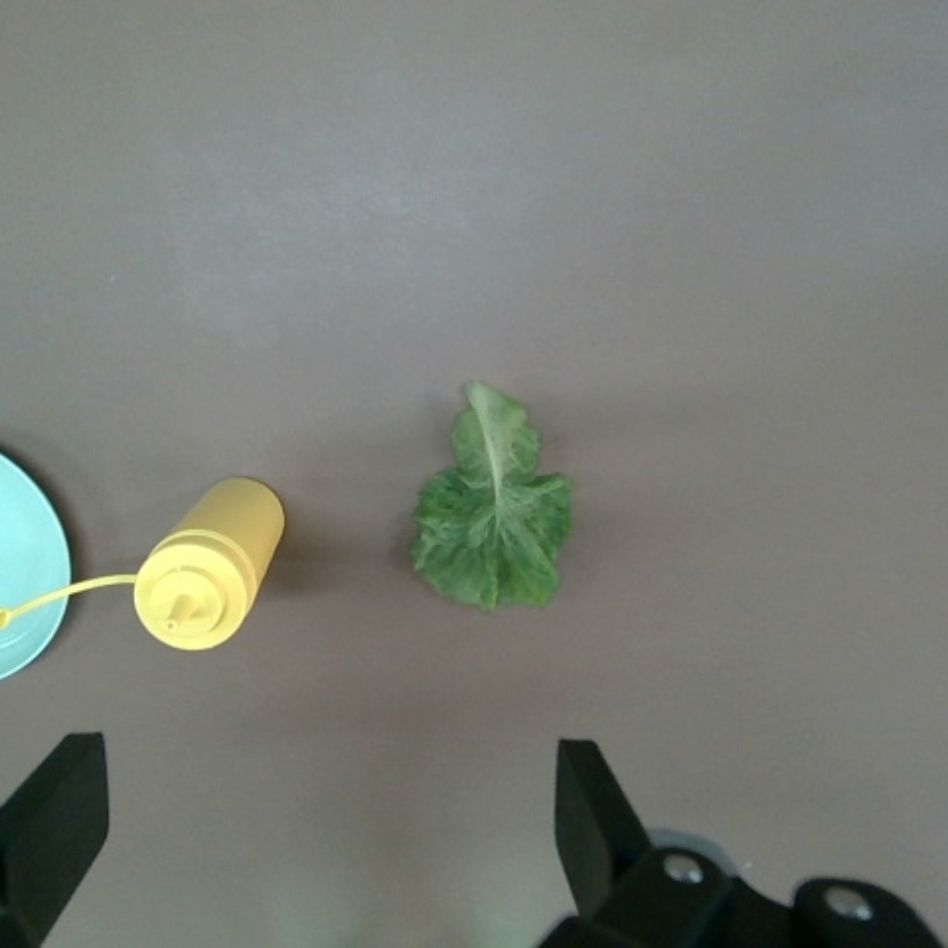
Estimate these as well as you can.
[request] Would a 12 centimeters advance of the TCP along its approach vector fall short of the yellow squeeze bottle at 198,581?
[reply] Yep
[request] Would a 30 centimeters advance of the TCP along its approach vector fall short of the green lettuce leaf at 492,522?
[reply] Yep
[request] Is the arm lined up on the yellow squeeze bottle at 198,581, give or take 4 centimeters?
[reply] Nope
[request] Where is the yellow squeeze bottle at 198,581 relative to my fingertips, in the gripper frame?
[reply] Left by 8.7 centimeters, down by 2.2 centimeters, forward by 23.5 centimeters
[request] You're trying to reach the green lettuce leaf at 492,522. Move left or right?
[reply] Right
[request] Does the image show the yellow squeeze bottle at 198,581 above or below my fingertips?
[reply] Above
